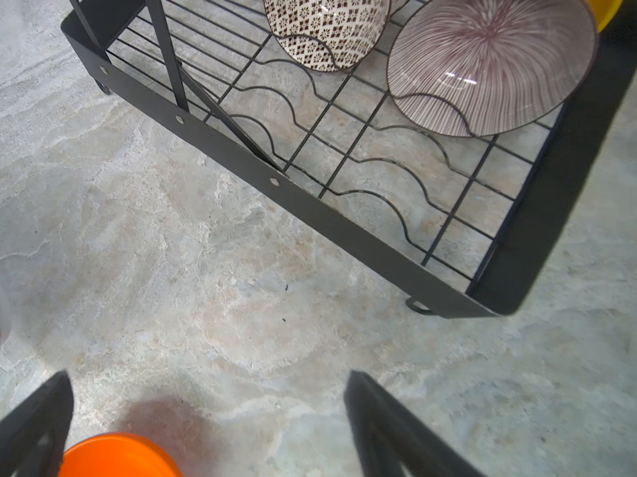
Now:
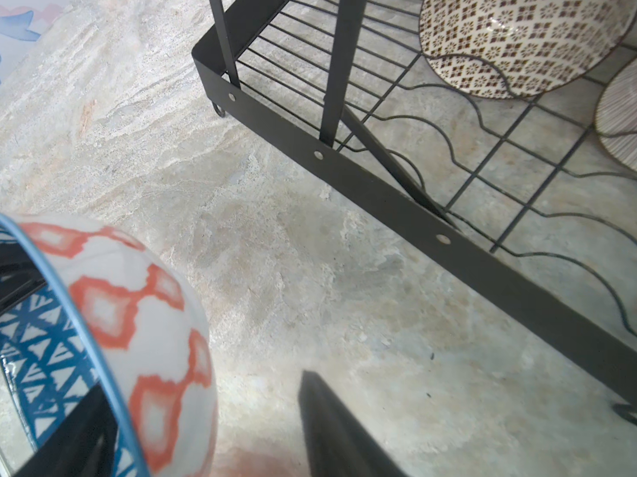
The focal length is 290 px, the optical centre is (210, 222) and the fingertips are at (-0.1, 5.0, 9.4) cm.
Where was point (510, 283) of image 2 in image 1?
[327, 216]
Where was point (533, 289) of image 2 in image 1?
[342, 220]
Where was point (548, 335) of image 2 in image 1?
[360, 256]
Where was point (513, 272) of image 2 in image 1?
[328, 206]
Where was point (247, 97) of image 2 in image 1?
[117, 70]
